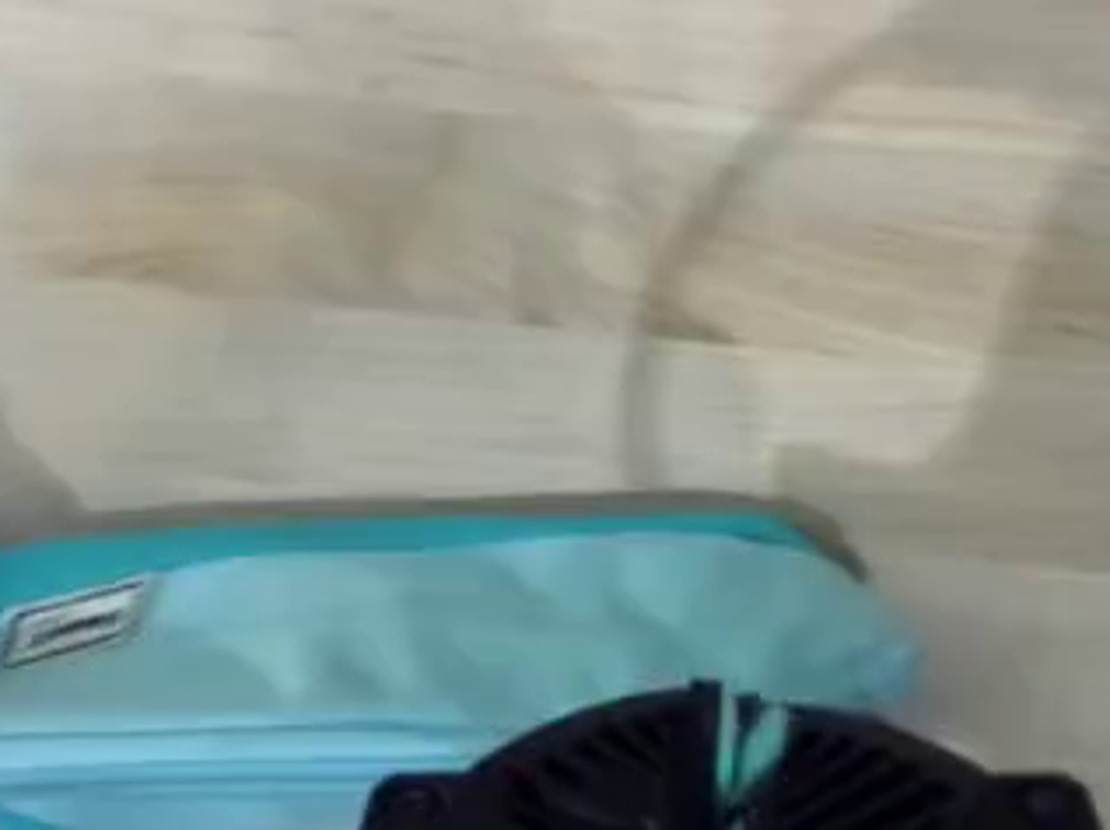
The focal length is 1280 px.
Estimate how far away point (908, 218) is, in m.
0.291
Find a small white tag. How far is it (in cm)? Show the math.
Position in the image: (68, 625)
Endpoints: (3, 642), (142, 607)
Apparent size = √((142 - 3)² + (642 - 607)²) = 143 px
Real size ≈ 3.2 cm
Distance = focal length · real size / apparent size = 1280 · 3.2 / 143 = 28.6 cm
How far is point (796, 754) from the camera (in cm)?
17.5
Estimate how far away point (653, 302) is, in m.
0.303
